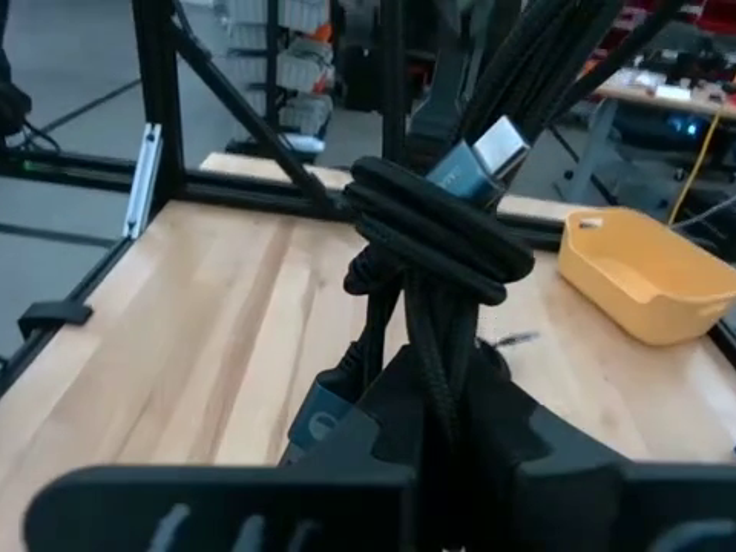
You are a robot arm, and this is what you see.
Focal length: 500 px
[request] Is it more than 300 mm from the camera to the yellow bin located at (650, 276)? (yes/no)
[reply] yes
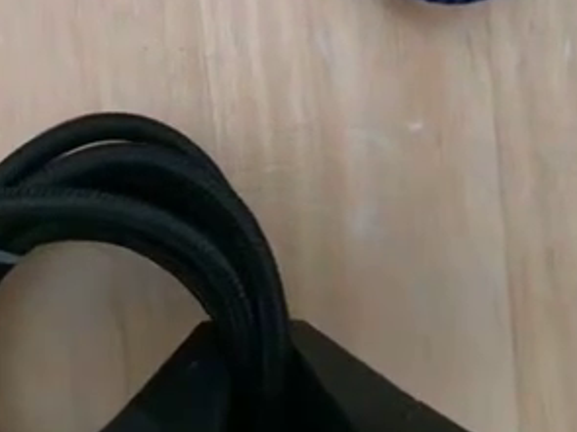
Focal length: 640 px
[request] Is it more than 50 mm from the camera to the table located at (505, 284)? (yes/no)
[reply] yes
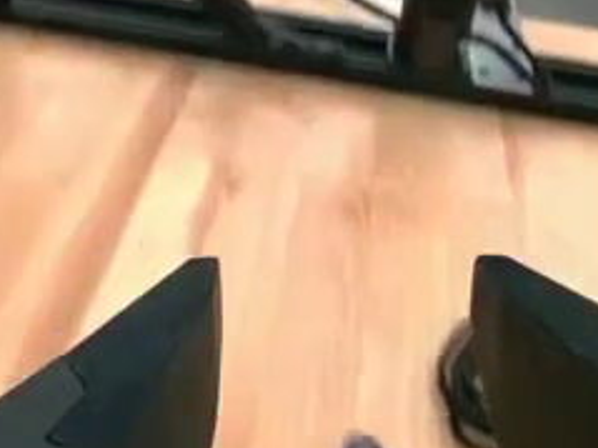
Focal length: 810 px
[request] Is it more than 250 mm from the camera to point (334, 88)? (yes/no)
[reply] yes
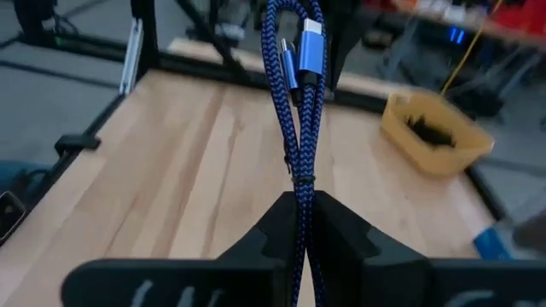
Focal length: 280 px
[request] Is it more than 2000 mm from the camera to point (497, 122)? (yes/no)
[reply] yes
